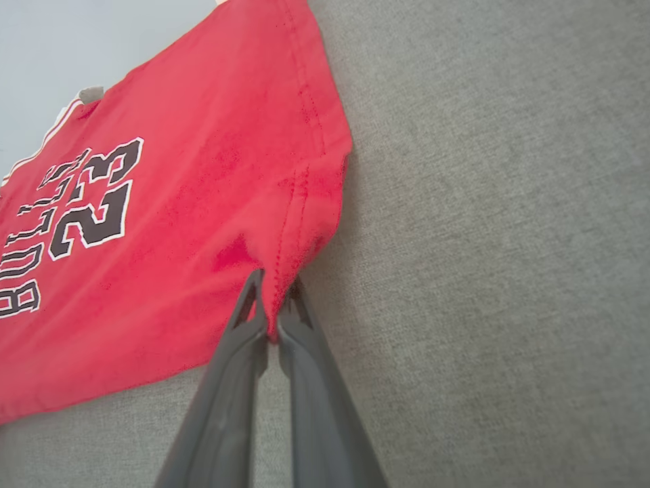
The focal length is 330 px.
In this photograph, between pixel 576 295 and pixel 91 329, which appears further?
pixel 91 329

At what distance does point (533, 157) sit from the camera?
0.363ft

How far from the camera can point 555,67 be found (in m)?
0.12

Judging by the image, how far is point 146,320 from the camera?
14.1 cm

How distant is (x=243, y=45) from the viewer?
172 millimetres

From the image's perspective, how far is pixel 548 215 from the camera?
104 millimetres

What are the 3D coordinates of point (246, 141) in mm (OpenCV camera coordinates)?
(-37, -49, 154)

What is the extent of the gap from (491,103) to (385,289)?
2.96 inches

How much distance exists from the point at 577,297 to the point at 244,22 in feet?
0.65

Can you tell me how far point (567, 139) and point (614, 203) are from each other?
0.02 meters

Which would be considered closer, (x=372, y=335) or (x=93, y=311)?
(x=372, y=335)

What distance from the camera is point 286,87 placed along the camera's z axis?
0.521 ft

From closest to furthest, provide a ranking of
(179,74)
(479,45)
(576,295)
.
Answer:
1. (576,295)
2. (479,45)
3. (179,74)

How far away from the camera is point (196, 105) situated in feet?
0.59

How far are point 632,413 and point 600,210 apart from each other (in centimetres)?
5.2

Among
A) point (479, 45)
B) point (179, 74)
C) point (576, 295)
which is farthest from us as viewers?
point (179, 74)

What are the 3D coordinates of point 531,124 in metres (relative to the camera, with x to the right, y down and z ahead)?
(0.066, -0.039, 0.114)

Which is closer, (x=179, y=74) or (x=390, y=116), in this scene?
(x=390, y=116)

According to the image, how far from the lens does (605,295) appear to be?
93 mm

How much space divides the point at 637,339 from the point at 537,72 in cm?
8.8

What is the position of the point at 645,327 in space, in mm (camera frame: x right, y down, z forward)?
(78, 20, 88)

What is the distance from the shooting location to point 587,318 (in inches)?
3.65

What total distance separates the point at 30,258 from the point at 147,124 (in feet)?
0.41
